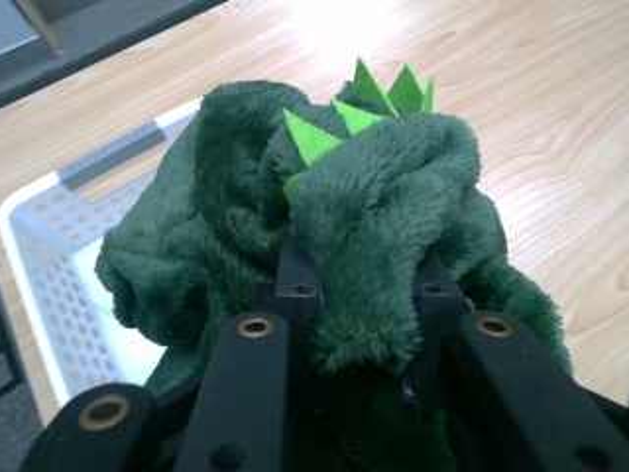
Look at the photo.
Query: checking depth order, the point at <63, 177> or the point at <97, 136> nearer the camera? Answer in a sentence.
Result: Looking at the point at <63, 177> and the point at <97, 136>, the camera sits closer to the point at <63, 177>.
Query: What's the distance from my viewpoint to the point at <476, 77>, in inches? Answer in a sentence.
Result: The estimated depth of the point at <476, 77> from the camera is 16.2 inches.
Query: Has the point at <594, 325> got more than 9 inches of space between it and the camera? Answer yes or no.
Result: yes
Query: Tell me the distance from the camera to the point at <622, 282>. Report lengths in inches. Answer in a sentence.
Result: The camera sees the point at <622, 282> at a depth of 12.7 inches.
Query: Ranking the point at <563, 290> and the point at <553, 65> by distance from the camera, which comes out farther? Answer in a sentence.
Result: Of the two, the point at <563, 290> and the point at <553, 65>, the farther is the point at <553, 65>.
